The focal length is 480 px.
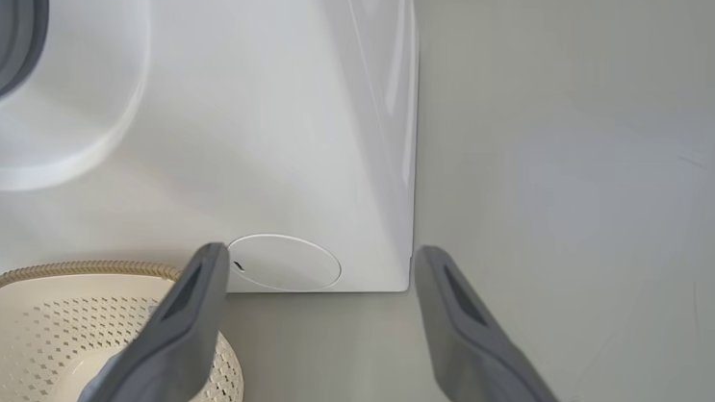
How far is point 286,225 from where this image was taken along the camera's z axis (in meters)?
0.38

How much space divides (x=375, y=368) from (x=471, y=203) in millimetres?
203

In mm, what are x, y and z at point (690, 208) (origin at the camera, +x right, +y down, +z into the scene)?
(309, 6, 467)

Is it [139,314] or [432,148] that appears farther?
[432,148]

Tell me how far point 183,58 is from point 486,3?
609mm

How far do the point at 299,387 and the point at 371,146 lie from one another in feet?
0.83

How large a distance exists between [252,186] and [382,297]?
202mm

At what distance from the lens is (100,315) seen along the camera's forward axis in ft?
1.54

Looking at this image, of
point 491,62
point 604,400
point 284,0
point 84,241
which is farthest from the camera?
point 491,62

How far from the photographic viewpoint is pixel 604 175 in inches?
20.07

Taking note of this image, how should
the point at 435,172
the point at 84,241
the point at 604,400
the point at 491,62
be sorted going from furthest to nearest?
the point at 491,62 > the point at 435,172 > the point at 84,241 > the point at 604,400

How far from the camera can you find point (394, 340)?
0.45m

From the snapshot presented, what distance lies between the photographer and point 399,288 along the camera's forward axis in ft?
1.52

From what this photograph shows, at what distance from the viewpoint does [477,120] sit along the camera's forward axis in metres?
0.60

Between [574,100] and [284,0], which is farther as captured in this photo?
[574,100]

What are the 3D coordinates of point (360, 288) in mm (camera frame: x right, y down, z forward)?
(2, 86, 469)

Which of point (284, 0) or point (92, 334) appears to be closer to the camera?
point (284, 0)

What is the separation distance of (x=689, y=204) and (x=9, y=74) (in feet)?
1.91

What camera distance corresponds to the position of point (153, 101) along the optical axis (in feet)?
0.91

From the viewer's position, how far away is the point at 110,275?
40.6 centimetres

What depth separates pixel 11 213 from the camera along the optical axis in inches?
15.98

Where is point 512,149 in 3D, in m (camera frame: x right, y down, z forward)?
(0.175, -0.059, 0.557)

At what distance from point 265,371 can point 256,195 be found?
0.20 metres
